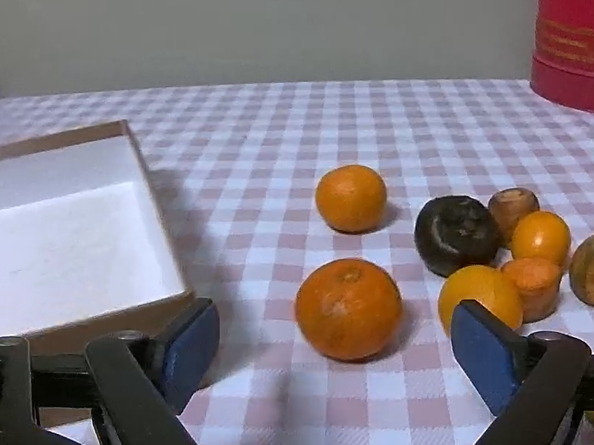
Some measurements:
[request] If some code reports x(the black rotten fruit near [455, 234]) > x(the large orange near [348, 309]) for this photo, which way across the image, right or left, does its x-axis run? Answer in JSON.
[reply] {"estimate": "right"}
[request] Which side of the large orange near [348, 309] is the midpoint between the black rotten fruit near [455, 234] and the large orange near [348, 309], left or right? Answer in JSON.
[reply] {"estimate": "right"}
[request] A horizontal line sweeps down the photo from the top edge. Which of the black rotten fruit near [455, 234] or the large orange near [348, 309] does it touch first? Answer in JSON.
[reply] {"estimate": "the black rotten fruit"}
